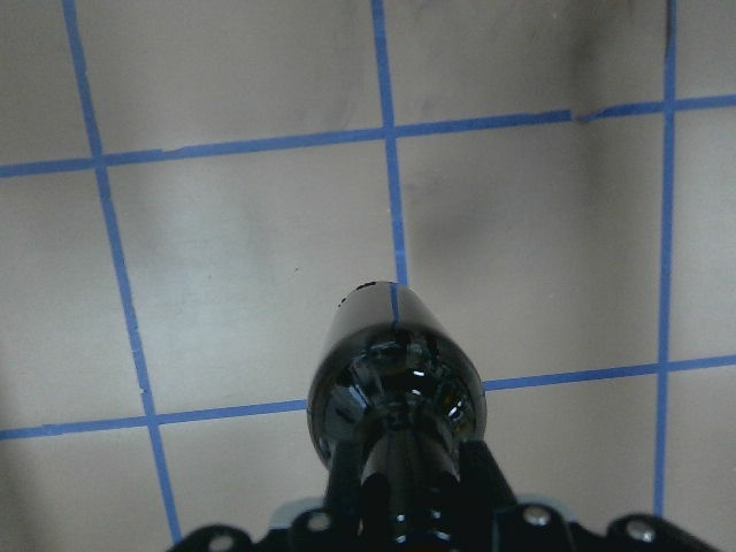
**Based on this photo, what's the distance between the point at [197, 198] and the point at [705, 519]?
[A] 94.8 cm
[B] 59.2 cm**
[B]

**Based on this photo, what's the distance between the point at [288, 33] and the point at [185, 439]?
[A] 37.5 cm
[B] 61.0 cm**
[A]

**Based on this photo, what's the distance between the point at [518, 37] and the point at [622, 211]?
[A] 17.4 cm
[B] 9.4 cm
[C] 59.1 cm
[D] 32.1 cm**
[A]

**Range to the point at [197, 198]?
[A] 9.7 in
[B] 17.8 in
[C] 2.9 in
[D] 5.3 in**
[B]

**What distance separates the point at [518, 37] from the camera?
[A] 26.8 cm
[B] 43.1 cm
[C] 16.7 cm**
[B]

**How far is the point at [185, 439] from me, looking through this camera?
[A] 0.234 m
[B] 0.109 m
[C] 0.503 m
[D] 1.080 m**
[C]

